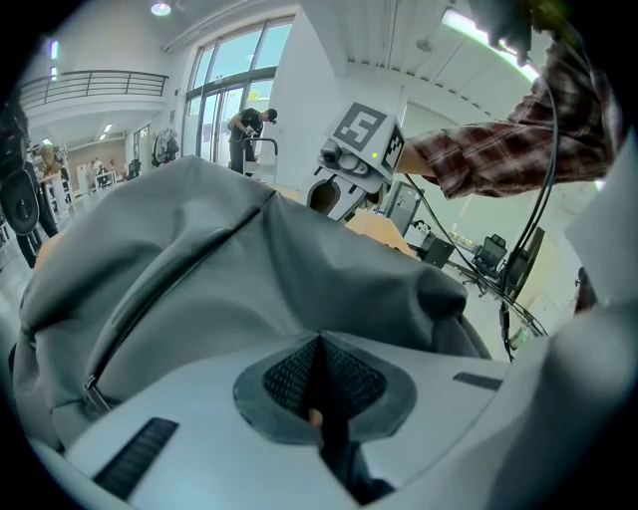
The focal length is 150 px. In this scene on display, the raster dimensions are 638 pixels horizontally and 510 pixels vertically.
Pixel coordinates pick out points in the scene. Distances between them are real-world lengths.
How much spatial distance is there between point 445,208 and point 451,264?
45.48 inches

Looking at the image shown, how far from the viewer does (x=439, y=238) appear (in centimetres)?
213.0

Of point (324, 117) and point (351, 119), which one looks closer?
point (351, 119)

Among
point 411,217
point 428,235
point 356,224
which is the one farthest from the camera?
point 428,235

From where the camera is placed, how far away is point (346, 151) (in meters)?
0.174

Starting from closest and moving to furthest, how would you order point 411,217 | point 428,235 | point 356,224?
point 356,224, point 411,217, point 428,235

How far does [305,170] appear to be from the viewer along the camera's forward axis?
2.611m

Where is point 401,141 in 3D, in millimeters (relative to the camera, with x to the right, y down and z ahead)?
(112, -155, 158)

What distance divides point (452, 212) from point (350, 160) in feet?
11.163

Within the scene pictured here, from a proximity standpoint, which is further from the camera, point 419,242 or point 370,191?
point 419,242

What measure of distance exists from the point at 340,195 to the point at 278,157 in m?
3.148

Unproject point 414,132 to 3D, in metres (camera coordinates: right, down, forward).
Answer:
(1.686, -2.166, 1.914)

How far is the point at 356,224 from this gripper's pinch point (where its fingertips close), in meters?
0.463

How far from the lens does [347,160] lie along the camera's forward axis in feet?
0.582

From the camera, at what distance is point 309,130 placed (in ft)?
7.357

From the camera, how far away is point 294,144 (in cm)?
242.1

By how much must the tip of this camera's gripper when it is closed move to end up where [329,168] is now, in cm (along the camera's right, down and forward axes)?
(0.9, -18.0, 8.8)

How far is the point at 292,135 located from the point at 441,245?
130.55 inches

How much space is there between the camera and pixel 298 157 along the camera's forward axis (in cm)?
252.5

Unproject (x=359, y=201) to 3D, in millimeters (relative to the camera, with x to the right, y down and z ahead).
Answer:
(56, -74, 193)

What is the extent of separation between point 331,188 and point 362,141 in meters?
0.079

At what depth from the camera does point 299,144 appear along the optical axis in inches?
94.69

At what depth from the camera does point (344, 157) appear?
0.586ft

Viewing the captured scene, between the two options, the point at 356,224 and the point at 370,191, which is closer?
the point at 370,191

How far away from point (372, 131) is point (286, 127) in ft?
10.512
